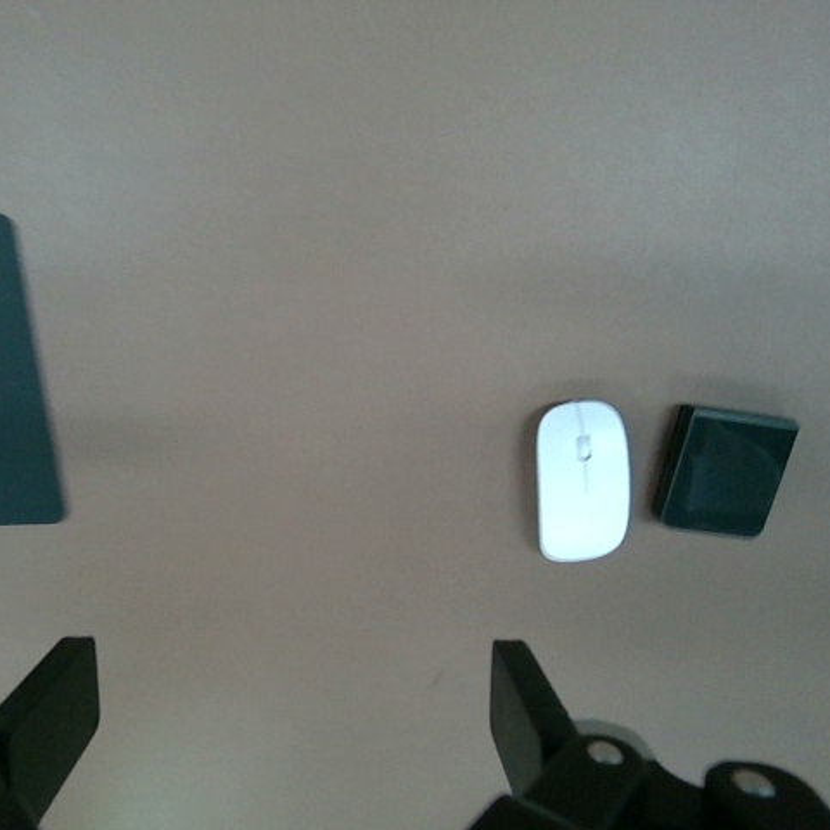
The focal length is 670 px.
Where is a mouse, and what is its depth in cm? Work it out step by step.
Pixel: (581, 483)
Endpoints: (536, 482), (631, 478)
Apparent size = √((631 - 536)² + (482 - 478)²) = 95 px
Physical size ≈ 6.1 cm
Depth = focal length · physical size / apparent size = 670 · 6.1 / 95 = 43.0 cm
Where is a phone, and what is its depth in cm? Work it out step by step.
Pixel: (725, 472)
Endpoints: (709, 532), (738, 411)
Apparent size = √((738 - 709)² + (532 - 411)²) = 124 px
Physical size ≈ 8.4 cm
Depth = focal length · physical size / apparent size = 670 · 8.4 / 124 = 45.4 cm
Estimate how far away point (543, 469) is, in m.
0.429
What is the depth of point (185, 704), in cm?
51.1
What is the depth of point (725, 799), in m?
0.093
